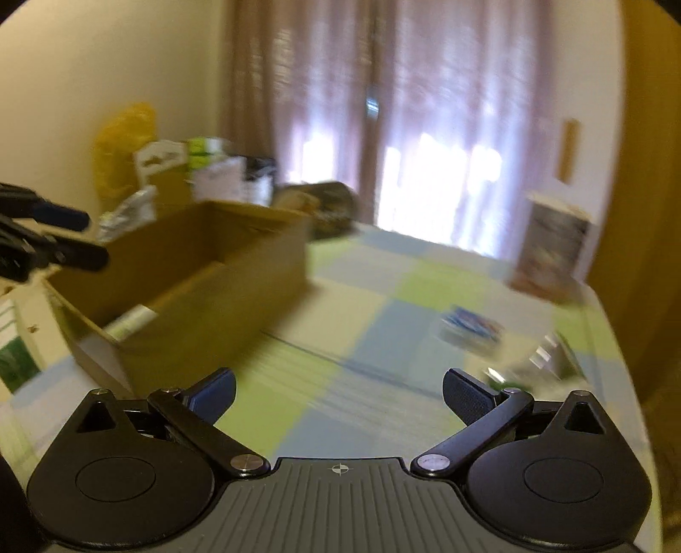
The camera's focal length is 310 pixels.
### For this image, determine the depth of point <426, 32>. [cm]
105.6

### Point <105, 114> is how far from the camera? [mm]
1091

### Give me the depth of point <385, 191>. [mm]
1507

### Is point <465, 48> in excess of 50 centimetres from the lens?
yes

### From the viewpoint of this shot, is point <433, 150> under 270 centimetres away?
yes

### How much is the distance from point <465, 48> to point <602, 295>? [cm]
120.7

